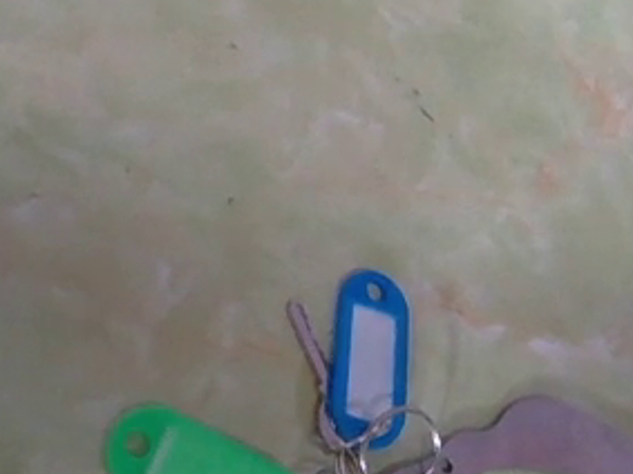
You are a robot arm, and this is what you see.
Query: If I'm facing the camera, should I look to my right or left of the green tag at (171,461) to find the blue plastic tag at (365,387)?
Result: left
Query: Imagine a barrier running down the left edge of the frame. Which would be nearer to it sideways, the blue plastic tag at (365,387) or the green tag at (171,461)?
Result: the green tag
